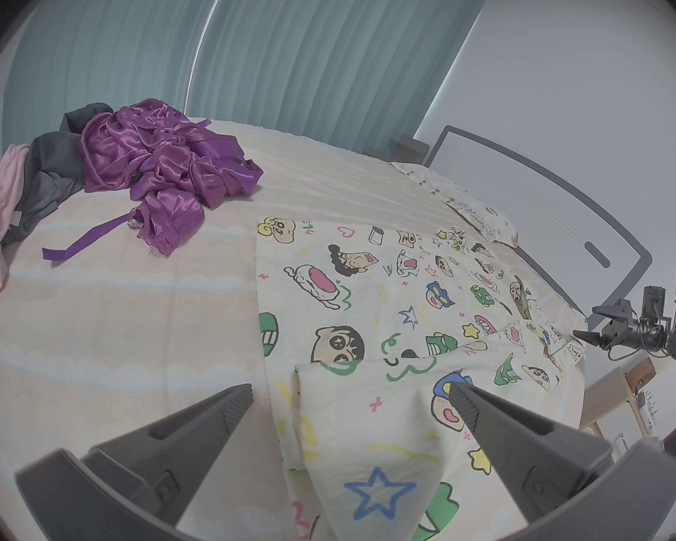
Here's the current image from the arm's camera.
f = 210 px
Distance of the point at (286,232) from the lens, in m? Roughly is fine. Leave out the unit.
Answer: 0.23
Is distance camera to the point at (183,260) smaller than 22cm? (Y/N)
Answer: Y.
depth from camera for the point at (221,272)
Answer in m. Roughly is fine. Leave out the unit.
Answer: 0.16
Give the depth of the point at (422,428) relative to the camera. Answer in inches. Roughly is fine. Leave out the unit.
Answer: 3
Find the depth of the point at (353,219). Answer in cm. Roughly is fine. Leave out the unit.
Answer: 33
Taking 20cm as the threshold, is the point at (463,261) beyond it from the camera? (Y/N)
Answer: Y.
